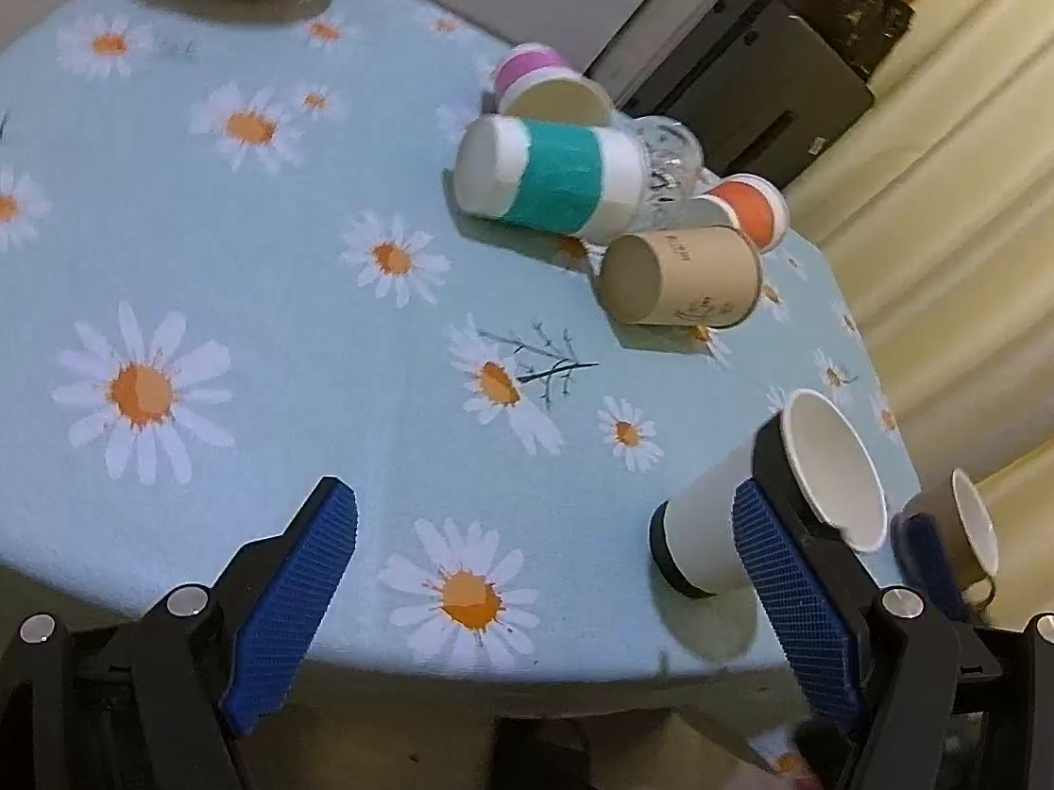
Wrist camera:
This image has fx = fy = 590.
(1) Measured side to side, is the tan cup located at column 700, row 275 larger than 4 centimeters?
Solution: Yes.
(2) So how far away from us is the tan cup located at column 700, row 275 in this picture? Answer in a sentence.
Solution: From where the picture was taken, the tan cup located at column 700, row 275 is about 32.4 centimeters away.
